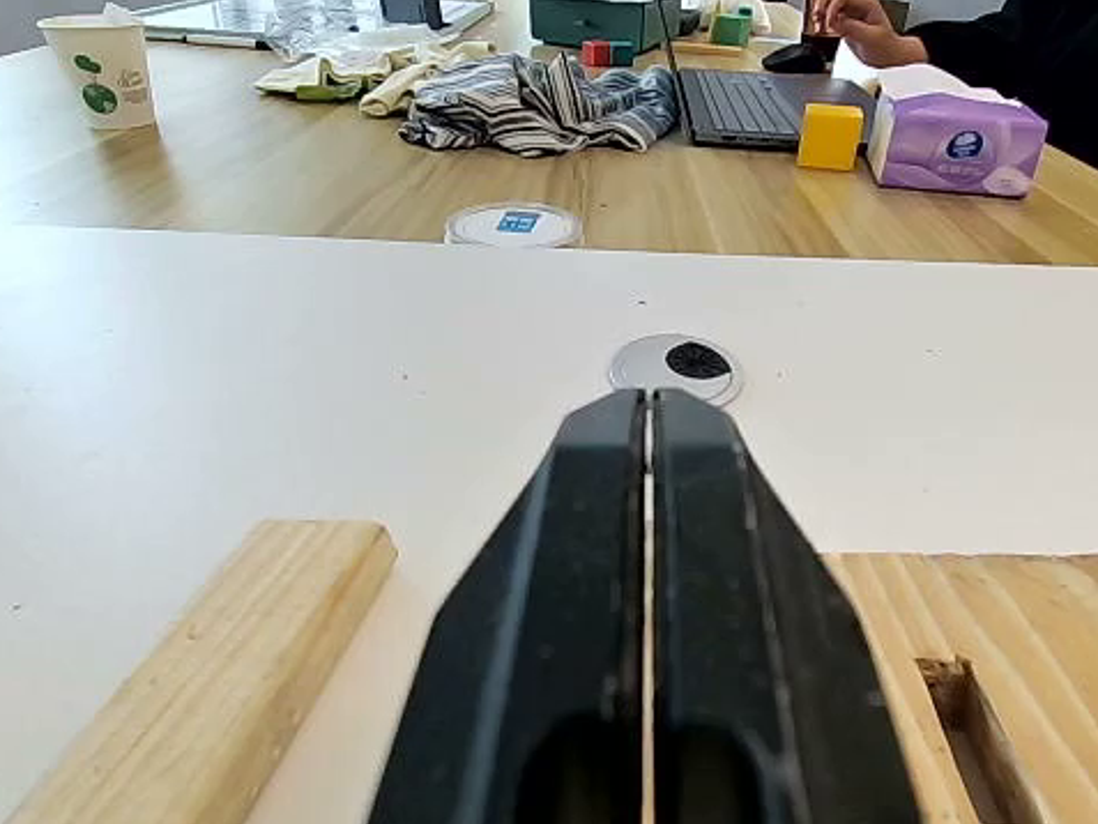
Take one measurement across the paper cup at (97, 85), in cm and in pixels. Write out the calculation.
Actual span ≈ 8.3 cm
Opposite edges: (89, 17), (103, 127)
Apparent span = sqrt((103 - 89)^2 + (127 - 17)^2) = 111 px
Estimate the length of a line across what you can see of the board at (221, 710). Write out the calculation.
Actual span ≈ 3.9 cm
Opposite edges: (152, 652), (277, 758)
Apparent span = sqrt((277 - 152)^2 + (758 - 652)^2) = 164 px
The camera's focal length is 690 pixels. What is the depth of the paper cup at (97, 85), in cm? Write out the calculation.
Depth = focal length * actual span / apparent span = 690 * 8.3 / 111 = 51.6 cm
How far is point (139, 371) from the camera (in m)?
0.277
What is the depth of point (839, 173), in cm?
59.1
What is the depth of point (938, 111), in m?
0.541
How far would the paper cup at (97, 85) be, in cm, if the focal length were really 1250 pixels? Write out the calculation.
Depth = focal length * actual span / apparent span = 1250 * 8.3 / 111 = 93.5 cm
